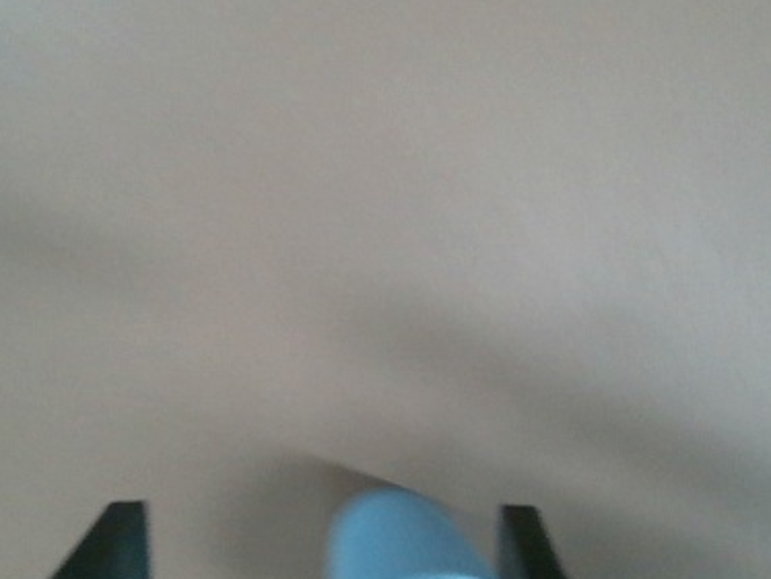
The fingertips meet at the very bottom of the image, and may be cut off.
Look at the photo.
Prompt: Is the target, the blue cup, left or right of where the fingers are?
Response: right

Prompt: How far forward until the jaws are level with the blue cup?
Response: roughly 0.122 m

